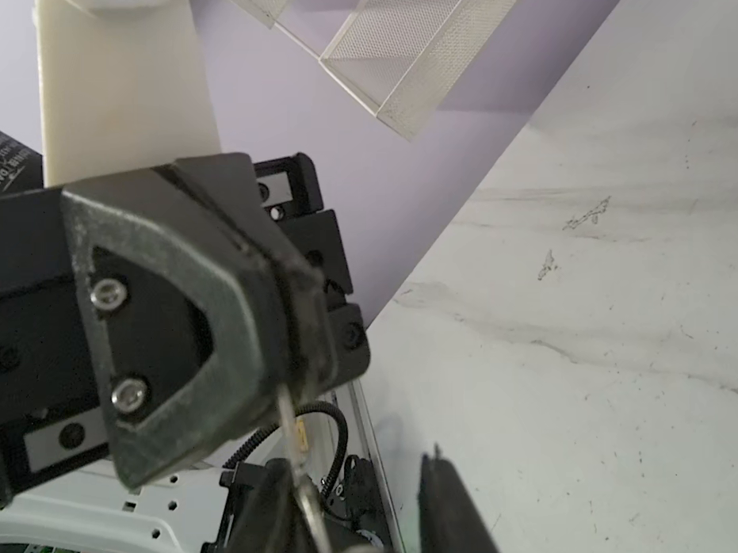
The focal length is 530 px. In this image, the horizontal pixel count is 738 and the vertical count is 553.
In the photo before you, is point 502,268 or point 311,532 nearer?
point 311,532

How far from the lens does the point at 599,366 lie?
402mm

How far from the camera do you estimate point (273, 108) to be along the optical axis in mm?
585

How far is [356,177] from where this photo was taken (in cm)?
64.2

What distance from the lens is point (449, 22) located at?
43.1cm

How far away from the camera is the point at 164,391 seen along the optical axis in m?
0.12

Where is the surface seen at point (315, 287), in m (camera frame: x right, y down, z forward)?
(-0.007, 0.001, 0.075)

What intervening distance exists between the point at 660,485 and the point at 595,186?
9.31 inches

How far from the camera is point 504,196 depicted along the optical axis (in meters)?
0.58

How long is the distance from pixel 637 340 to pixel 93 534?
0.40 m

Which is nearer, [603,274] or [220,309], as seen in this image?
[220,309]

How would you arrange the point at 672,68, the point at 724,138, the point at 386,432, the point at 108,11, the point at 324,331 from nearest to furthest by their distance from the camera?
the point at 324,331
the point at 108,11
the point at 724,138
the point at 672,68
the point at 386,432

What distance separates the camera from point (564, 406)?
1.353ft

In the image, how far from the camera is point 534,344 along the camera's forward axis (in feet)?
1.51

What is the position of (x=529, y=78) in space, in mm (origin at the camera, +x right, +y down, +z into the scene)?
(195, -228, 630)

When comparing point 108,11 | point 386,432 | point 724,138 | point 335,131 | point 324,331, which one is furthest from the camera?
point 335,131

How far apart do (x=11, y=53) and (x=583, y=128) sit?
580mm

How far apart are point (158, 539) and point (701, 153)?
47.7 cm

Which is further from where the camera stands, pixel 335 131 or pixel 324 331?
pixel 335 131

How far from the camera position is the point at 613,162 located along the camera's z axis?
0.47m

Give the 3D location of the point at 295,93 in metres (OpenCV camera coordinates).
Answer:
(-0.085, -0.196, 0.583)

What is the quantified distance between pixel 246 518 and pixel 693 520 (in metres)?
0.32

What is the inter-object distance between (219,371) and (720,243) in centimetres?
38.2
